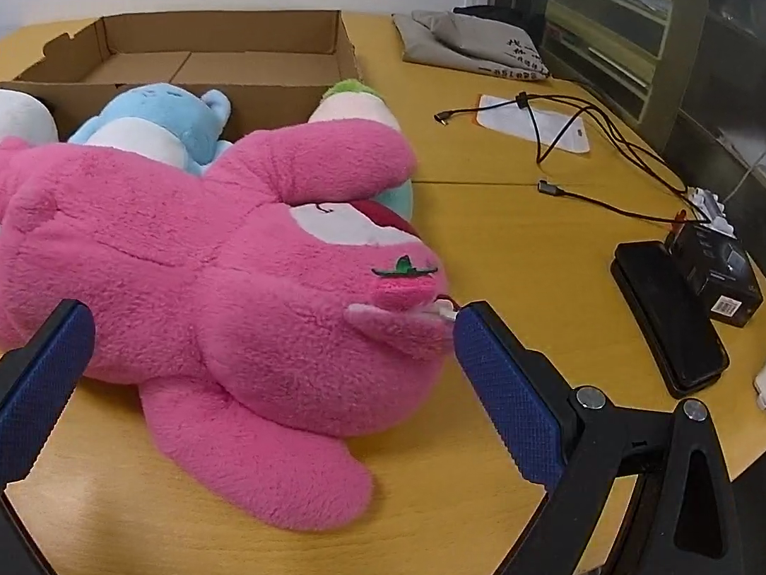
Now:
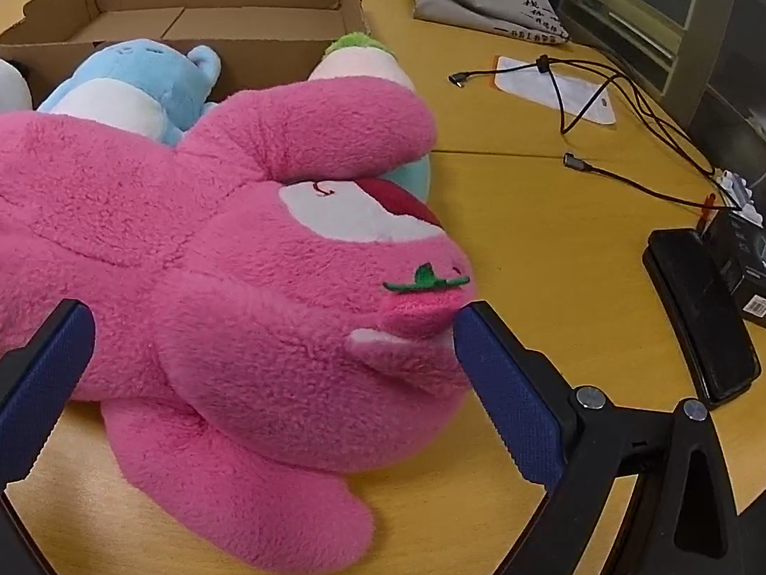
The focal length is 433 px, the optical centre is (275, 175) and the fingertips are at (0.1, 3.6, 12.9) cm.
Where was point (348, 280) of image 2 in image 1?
[345, 271]
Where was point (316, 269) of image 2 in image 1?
[321, 264]
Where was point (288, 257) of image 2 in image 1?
[299, 256]
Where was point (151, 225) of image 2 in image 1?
[191, 234]
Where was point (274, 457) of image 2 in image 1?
[288, 421]
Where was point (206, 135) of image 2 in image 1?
[228, 166]
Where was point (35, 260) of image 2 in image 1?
[96, 261]
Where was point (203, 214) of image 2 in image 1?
[230, 227]
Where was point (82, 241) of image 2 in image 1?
[135, 246]
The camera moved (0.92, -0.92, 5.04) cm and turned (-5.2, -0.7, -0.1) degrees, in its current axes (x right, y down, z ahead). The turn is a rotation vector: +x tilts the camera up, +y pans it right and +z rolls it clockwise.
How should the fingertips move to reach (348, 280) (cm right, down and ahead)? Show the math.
Same point in image 1: (345, 271)
Lens distortion: small
With the camera's turn undone = (345, 271) rotated by (5.2, 0.7, 0.1) degrees = (349, 231)
Parallax in y = 231 - 280 = -49 px
Pixels from centre = 231 - 175 = 56 px
Depth = (focal length * move down - pixels from centre * move ahead) / parallax = (433 * (-0.92) - 56 * 5.04) / (-49) = (-398.36 - 282.24) / (-49) = -680.6 / (-49) = 13.9 cm
Right of the camera = (x - centre x) * depth / focal length = (348 - 275) * 13.9 / 433 = 2.3 cm
Down from the camera = (y - centre y) * depth / focal length = (280 - 175) * 13.9 / 433 = 3.4 cm
Offset = (right, down, depth) - fingertips = (2.3, 3.4, 13.9) - (0.1, 3.6, 12.9) = (2.2, -0.2, 1.0) cm
Is that point where the fingertips would close? maybe
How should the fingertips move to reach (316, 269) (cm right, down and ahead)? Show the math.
Same point in image 1: (321, 264)
Lens distortion: small
With the camera's turn undone = (321, 264) rotated by (5.2, 0.7, 0.1) degrees = (326, 224)
Parallax in y = 224 - 269 = -45 px
Pixels from centre = 224 - 175 = 49 px
Depth = (focal length * move down - pixels from centre * move ahead) / parallax = (433 * (-0.92) - 49 * 5.04) / (-45) = (-398.36 - 246.96) / (-45) = -645.32 / (-45) = 14.3 cm
Right of the camera = (x - centre x) * depth / focal length = (316 - 275) * 14.3 / 433 = 1.4 cm
Down from the camera = (y - centre y) * depth / focal length = (269 - 175) * 14.3 / 433 = 3.1 cm
Offset = (right, down, depth) - fingertips = (1.4, 3.1, 14.3) - (0.1, 3.6, 12.9) = (1.3, -0.5, 1.4) cm
Is that point where the fingertips would close? maybe
